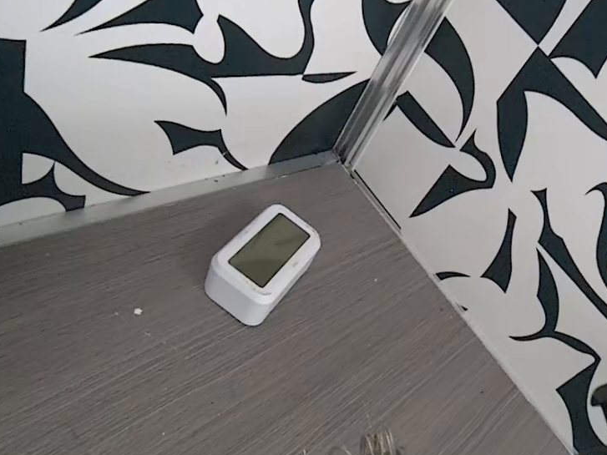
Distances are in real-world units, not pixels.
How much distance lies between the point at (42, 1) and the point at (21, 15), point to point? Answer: 1.9 cm
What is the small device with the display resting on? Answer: It is resting on a grey surface with a streaked, wood-like pattern.
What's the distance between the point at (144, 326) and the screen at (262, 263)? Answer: 13.5 cm
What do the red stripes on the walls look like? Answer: The walls aren't red-striped; they have black and white abstract shapes.
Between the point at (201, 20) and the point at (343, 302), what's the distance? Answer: 33.1 cm
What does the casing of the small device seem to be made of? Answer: The casing seems to be made of plastic.
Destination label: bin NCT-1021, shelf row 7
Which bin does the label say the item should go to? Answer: The label says it should go to bin NCT-1021.
